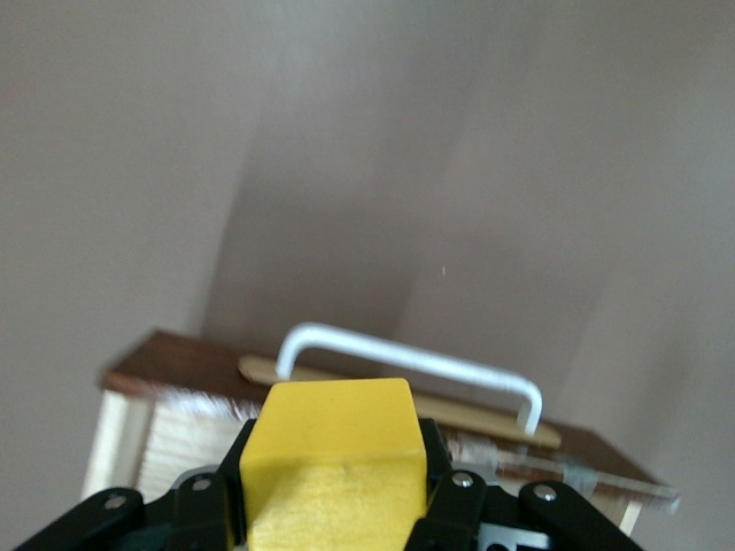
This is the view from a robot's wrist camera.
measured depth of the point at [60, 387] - 386 mm
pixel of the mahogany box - [172, 359]
